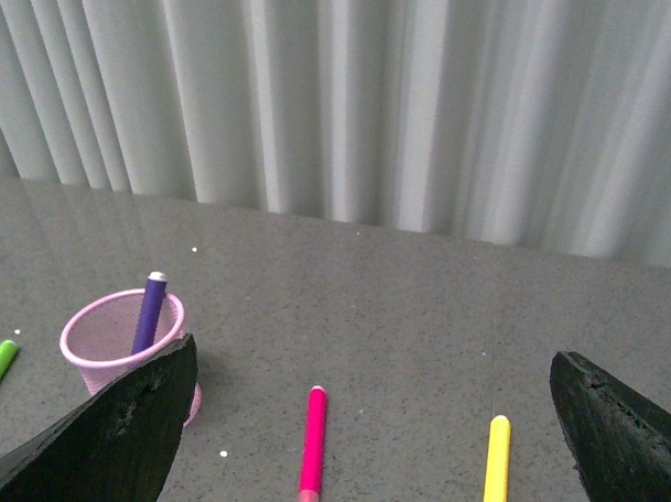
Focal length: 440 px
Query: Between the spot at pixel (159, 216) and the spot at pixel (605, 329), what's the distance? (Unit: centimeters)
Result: 64.9cm
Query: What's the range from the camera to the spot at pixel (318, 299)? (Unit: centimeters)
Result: 51.9cm
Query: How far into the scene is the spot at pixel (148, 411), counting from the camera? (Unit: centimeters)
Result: 7.8cm
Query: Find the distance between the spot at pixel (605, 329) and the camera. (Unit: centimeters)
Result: 47.2cm
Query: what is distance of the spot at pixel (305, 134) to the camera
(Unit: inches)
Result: 27.0in
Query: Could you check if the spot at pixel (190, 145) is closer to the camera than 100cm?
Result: Yes
